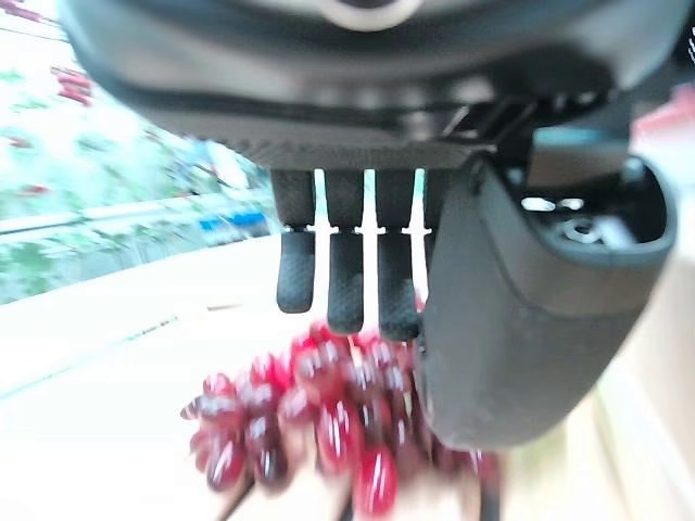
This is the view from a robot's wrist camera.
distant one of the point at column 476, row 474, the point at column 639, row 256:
the point at column 476, row 474
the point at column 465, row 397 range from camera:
7 cm
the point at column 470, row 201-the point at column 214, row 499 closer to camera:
the point at column 470, row 201
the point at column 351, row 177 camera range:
12 cm
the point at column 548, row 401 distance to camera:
7 cm
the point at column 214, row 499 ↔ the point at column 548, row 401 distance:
17 cm
